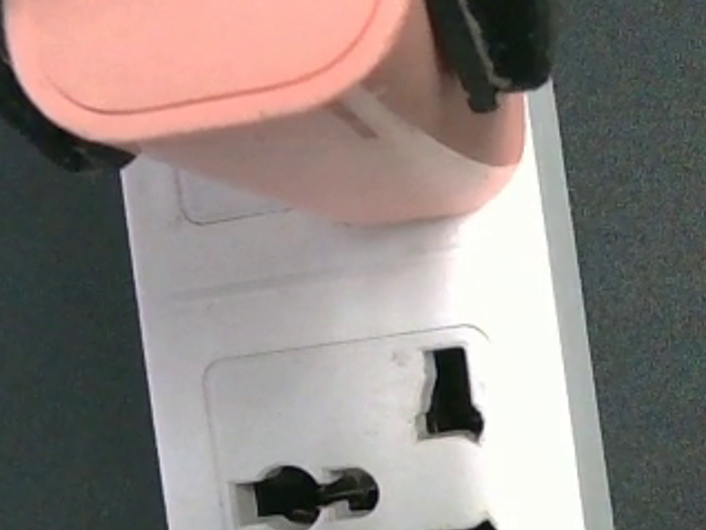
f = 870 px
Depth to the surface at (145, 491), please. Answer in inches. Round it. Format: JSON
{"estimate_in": 6}

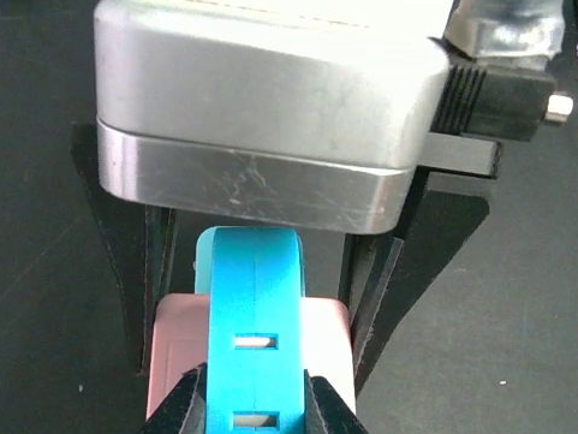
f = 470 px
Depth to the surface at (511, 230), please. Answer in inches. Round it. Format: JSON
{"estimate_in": 11}

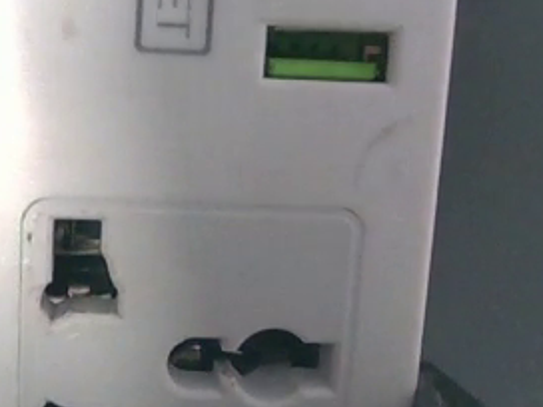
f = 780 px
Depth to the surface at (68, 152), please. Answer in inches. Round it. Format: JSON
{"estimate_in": 3}

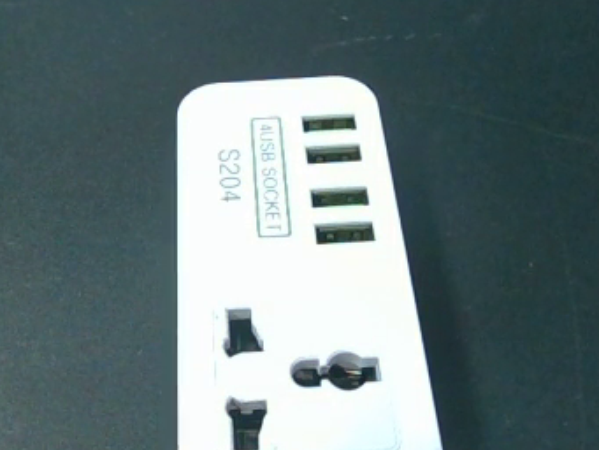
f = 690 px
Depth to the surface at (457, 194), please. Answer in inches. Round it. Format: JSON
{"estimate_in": 8}

